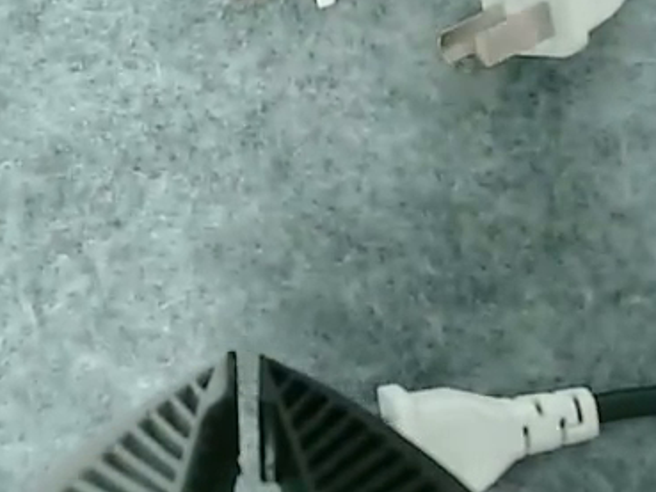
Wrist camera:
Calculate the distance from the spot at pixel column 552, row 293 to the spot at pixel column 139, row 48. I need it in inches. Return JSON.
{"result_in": 3.8}
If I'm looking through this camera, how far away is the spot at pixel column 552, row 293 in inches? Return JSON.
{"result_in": 6.0}
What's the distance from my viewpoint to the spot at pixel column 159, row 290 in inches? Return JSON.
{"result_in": 6.2}
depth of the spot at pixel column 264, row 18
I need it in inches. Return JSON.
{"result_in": 6.5}
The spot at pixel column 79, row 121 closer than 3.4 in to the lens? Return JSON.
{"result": false}
